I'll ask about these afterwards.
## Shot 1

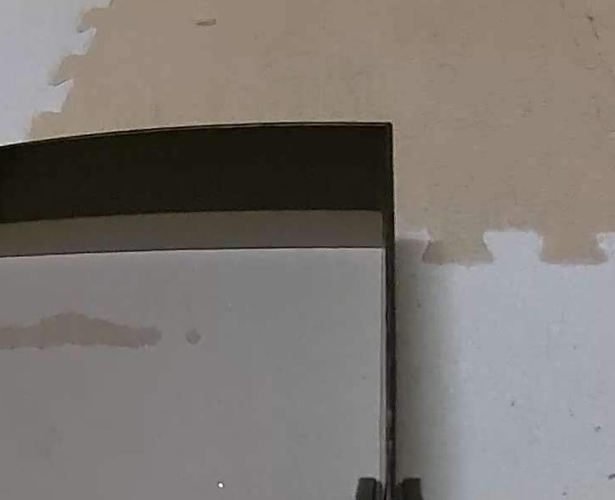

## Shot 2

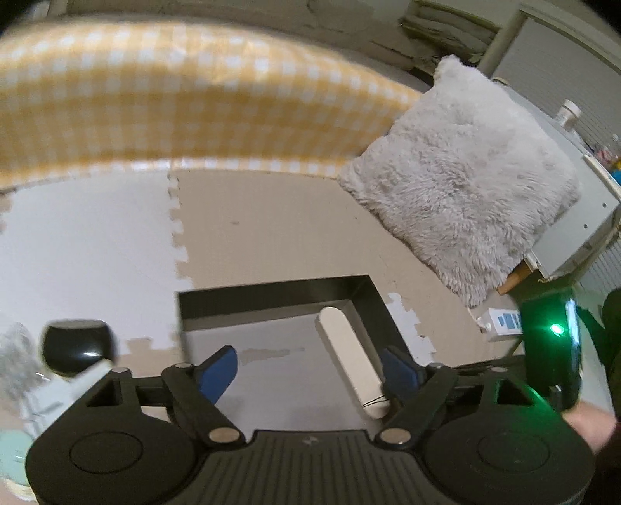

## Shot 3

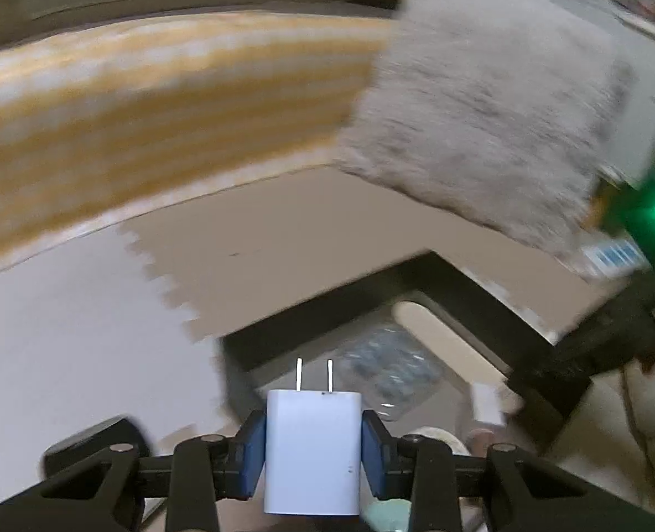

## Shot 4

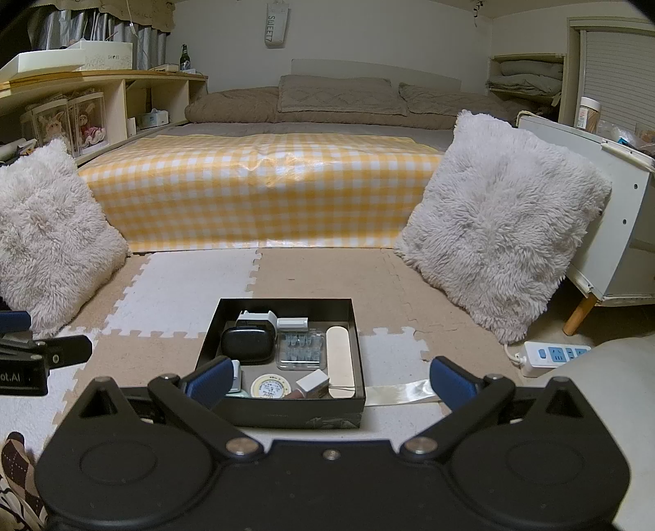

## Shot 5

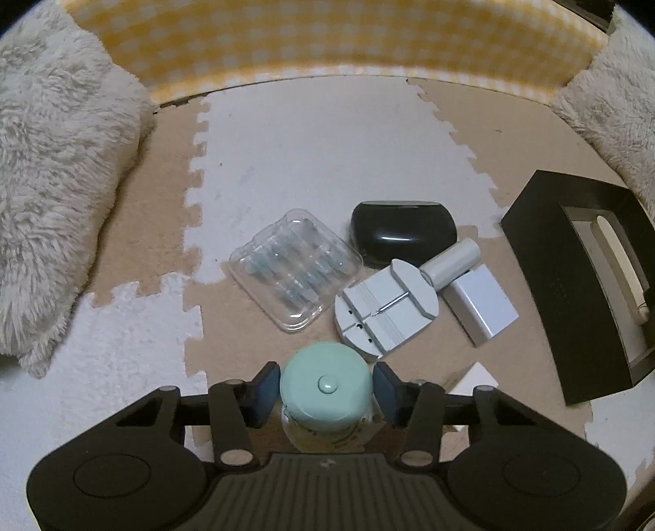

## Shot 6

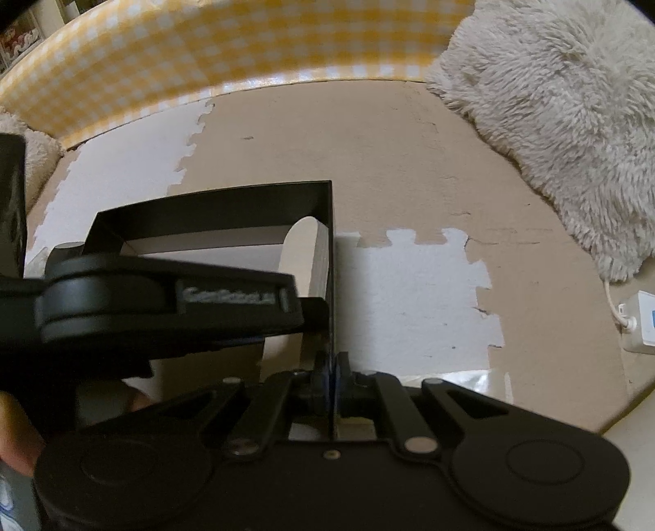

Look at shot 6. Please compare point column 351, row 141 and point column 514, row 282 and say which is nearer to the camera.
Point column 514, row 282 is nearer the lens.

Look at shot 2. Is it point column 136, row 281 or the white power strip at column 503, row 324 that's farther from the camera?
I'd go with the white power strip at column 503, row 324.

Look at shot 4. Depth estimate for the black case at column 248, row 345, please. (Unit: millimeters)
About 417 millimeters.

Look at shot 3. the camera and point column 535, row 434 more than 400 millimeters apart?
No

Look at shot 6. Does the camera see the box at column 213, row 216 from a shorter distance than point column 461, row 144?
Yes

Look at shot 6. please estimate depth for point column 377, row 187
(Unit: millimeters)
About 272 millimeters.

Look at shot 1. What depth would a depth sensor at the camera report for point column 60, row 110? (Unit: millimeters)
I'd say 320 millimeters.

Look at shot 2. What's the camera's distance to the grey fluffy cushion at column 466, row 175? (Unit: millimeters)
The camera is 393 millimeters from the grey fluffy cushion at column 466, row 175.

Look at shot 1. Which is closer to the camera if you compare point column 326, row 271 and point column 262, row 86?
Point column 326, row 271, I think.

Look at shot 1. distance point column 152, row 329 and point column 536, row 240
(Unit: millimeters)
Around 157 millimeters.

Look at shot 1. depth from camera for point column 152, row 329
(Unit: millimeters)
Roughly 236 millimeters from the viewpoint.

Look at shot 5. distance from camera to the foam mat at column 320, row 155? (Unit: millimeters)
The foam mat at column 320, row 155 sits about 272 millimeters away.

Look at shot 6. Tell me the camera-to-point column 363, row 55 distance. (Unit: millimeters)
About 342 millimeters from the camera.

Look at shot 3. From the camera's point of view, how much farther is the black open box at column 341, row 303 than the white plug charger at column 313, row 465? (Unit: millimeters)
Depth difference is 183 millimeters.

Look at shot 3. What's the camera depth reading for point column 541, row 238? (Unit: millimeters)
About 511 millimeters from the camera.

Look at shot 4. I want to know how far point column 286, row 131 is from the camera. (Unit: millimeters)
Estimated at 1340 millimeters.

